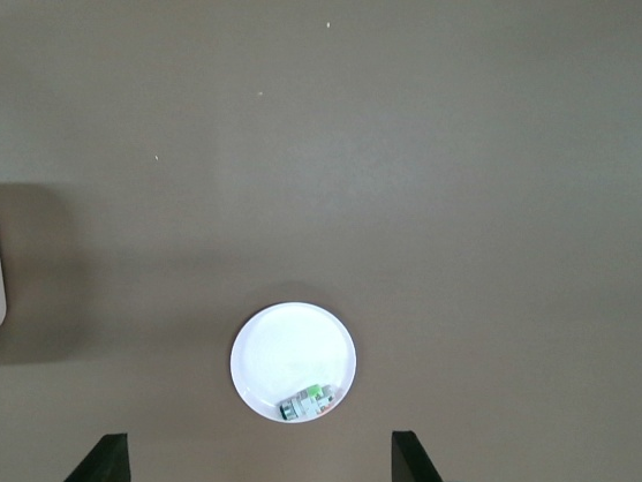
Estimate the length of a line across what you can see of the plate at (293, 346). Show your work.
Real span ≈ 18.5 cm
Edge pixels: (231, 362), (355, 362)
Span in the image = 355 - 231 = 124 px
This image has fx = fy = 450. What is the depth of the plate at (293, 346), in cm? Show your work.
Distance from the camera = focal length * real span / span in the image = 450 * 18.5 / 124 = 67.1 cm
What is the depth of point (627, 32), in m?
0.619
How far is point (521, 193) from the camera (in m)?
0.649
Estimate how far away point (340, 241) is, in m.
0.648
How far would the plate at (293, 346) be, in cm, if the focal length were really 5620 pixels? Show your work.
Distance from the camera = focal length * real span / span in the image = 5620 * 18.5 / 124 = 838.5 cm
